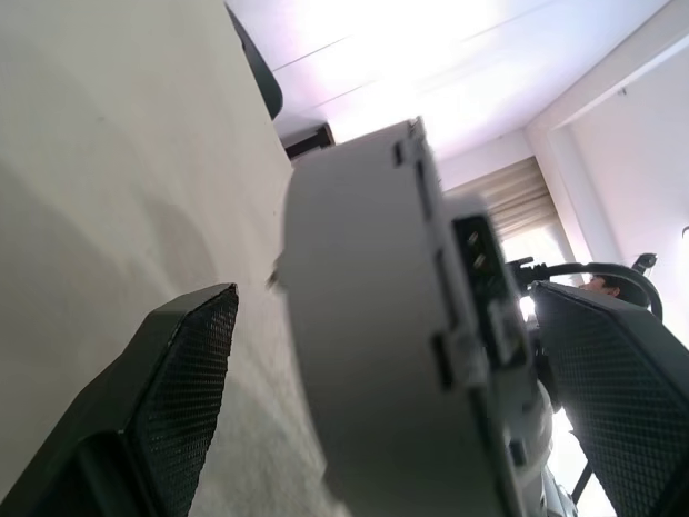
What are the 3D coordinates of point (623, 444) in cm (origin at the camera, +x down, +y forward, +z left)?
(3.1, 7.0, -4.6)

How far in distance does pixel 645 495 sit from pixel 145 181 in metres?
0.184

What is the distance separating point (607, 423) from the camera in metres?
0.074

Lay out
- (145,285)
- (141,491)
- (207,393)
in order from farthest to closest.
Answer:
1. (145,285)
2. (207,393)
3. (141,491)

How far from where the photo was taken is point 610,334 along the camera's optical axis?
7.2 cm

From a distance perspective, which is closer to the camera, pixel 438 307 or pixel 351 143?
pixel 438 307

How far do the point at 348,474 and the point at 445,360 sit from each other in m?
0.029

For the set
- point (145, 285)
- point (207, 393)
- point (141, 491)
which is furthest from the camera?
point (145, 285)

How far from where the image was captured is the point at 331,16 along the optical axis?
94.2cm

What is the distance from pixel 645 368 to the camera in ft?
0.209

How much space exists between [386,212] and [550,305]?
4.4 cm

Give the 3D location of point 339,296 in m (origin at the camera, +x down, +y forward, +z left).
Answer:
(0.007, 0.080, 0.001)

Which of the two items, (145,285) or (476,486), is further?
(145,285)

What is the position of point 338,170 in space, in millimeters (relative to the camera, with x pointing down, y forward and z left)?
(-19, 94, 1)

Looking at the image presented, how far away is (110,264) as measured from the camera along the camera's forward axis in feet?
0.440

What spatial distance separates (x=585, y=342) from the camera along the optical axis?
0.081 metres

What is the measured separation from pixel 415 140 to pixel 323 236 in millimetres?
29

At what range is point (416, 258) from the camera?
3.12 inches

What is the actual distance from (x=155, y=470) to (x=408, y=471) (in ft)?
0.137

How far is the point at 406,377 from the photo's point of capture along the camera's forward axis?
0.075 metres

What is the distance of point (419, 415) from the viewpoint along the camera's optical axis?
7.4cm

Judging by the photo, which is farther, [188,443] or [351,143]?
[351,143]
